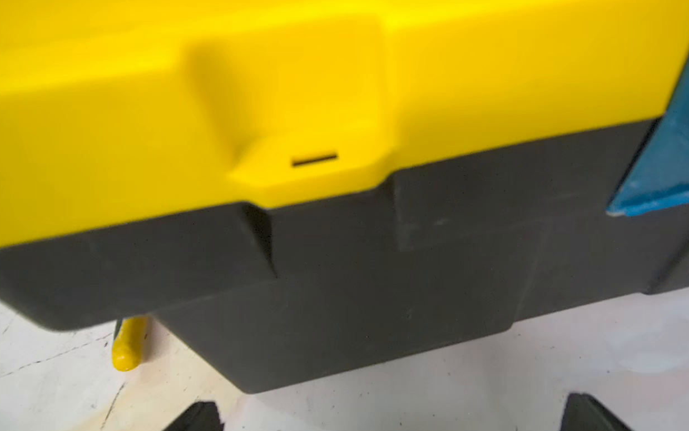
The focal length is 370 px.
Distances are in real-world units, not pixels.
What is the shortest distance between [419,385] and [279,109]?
0.147 metres

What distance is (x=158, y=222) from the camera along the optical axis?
7.8cm

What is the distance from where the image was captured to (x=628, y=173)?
8.8cm

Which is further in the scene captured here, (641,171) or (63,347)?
(63,347)

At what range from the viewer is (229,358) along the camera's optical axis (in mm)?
149

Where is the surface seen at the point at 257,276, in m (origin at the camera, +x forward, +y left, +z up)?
(0.096, 0.021, -0.014)

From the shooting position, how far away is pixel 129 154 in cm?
6.4

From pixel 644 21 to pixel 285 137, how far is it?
0.220ft

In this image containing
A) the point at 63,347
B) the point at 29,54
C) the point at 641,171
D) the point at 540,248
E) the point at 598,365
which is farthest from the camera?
the point at 63,347

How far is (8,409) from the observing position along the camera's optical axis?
0.197 metres

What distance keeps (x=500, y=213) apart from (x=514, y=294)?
67mm

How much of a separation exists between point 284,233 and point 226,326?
0.054m

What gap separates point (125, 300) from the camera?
0.315 feet

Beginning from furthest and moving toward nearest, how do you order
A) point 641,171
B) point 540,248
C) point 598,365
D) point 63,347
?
point 63,347
point 598,365
point 540,248
point 641,171

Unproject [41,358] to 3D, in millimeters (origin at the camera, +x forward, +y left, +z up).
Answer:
(212, 152, -68)

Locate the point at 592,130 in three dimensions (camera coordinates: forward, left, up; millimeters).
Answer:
(75, -54, 17)

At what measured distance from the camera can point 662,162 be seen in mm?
85

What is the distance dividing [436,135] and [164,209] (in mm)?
53

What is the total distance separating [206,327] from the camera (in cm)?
12.8

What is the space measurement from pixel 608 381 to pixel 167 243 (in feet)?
0.608

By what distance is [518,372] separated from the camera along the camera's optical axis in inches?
6.61

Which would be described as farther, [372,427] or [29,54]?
[372,427]
